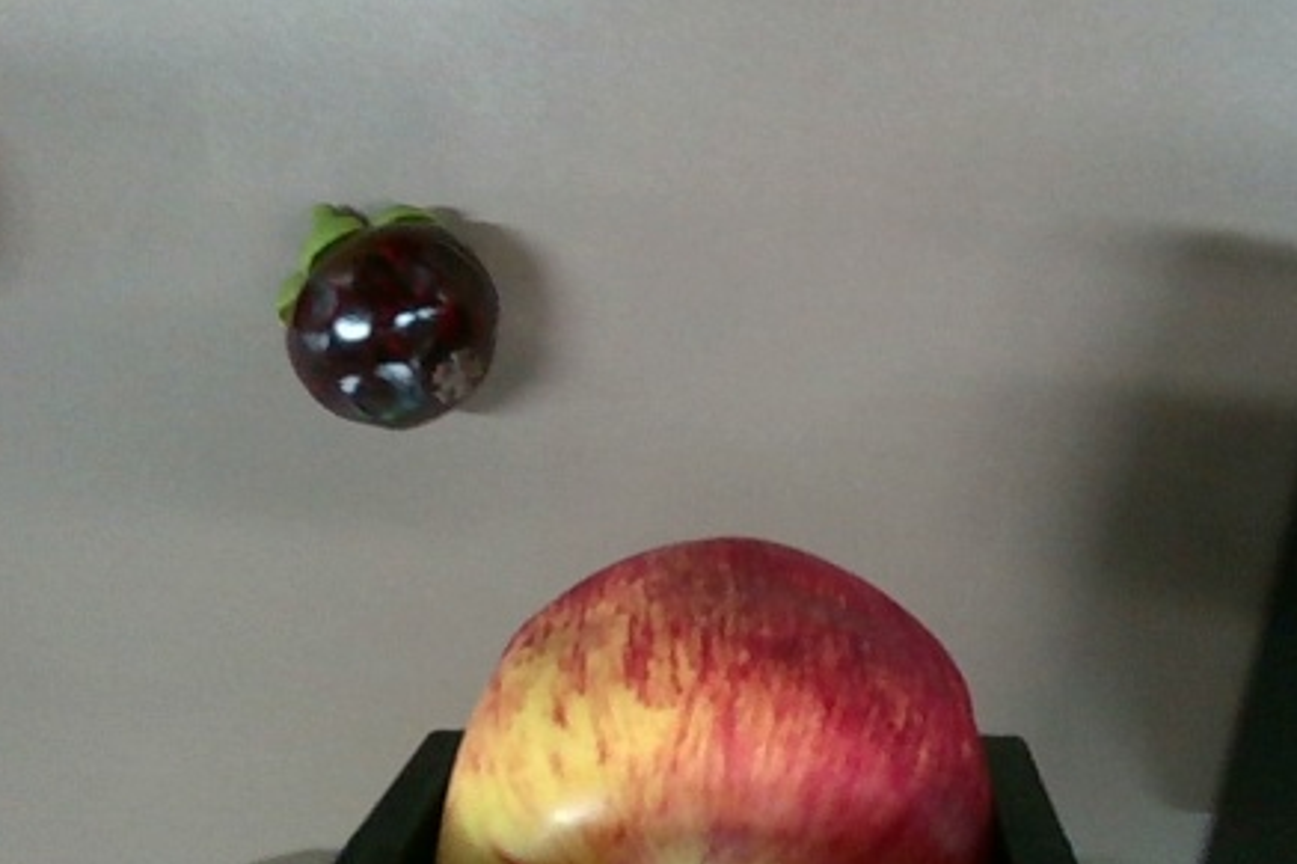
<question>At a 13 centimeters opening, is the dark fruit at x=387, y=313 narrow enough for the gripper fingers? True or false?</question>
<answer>true</answer>
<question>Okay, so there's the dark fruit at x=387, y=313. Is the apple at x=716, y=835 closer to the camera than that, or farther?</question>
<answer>closer</answer>
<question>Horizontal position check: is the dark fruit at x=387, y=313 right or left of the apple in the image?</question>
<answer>left</answer>
